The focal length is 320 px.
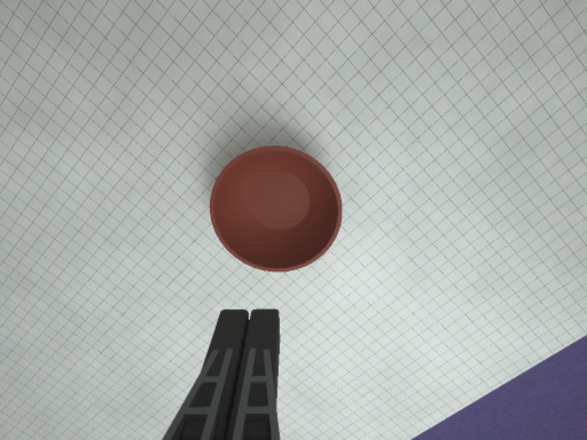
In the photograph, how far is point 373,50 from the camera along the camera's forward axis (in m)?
0.215

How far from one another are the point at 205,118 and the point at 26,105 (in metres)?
0.131

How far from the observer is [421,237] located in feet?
0.848

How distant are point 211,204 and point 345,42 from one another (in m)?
0.140

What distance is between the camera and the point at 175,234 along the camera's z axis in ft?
0.873

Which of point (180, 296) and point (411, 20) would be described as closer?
point (411, 20)

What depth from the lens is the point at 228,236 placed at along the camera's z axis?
0.237m

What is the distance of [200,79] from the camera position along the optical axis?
0.225 m

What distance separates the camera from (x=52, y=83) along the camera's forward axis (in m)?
0.230

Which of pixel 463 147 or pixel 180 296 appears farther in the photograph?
pixel 180 296

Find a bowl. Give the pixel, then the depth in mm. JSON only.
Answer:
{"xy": [275, 209], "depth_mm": 251}

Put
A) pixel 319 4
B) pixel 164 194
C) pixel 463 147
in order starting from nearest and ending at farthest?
pixel 319 4
pixel 463 147
pixel 164 194

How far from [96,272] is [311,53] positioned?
24.9cm

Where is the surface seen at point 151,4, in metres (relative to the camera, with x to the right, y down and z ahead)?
(-0.092, -0.140, 0.211)

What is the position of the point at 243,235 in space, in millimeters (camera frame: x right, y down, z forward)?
(-38, 12, 247)

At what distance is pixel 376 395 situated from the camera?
316mm

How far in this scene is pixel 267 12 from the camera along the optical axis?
21.0 cm

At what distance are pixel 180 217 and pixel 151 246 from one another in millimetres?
38
